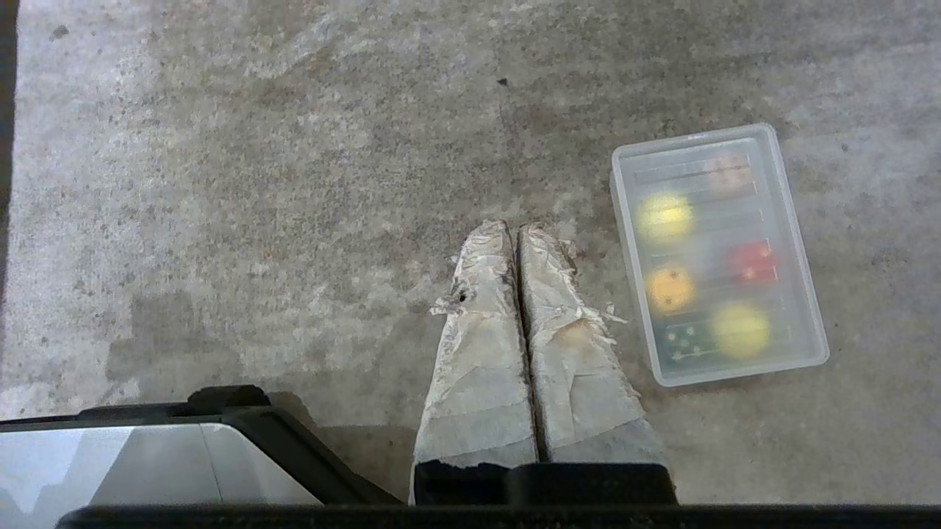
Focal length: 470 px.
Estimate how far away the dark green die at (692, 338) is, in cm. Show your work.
Real size ≈ 5.1 cm
Endpoints: (665, 344), (710, 335)
Size in the image = sqrt((710 - 665)^2 + (344 - 335)^2) = 46 px
Depth = focal length * real size / size in the image = 470 * 5.1 / 46 = 52.1 cm
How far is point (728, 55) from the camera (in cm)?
62.1
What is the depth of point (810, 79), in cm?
60.9
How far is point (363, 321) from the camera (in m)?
0.617
